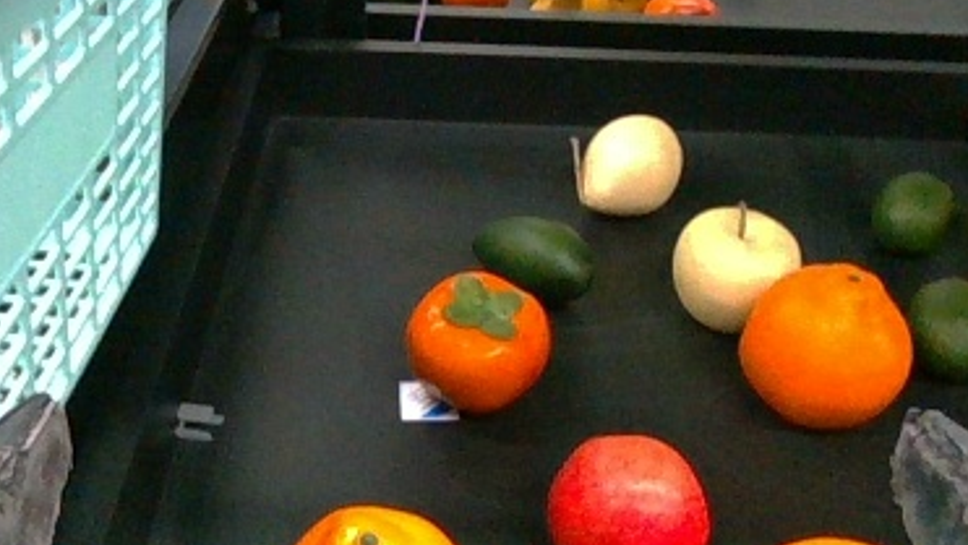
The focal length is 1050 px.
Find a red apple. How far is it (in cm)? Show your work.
Pixel: (624, 507)
Edge pixels: (549, 517), (708, 517)
Apparent size = 708 - 549 = 159 px
Real size: about 7.9 cm
Depth = focal length * real size / apparent size = 1050 * 7.9 / 159 = 52.2 cm
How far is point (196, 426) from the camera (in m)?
0.630
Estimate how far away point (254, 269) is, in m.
0.772
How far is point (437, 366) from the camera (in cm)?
62.5
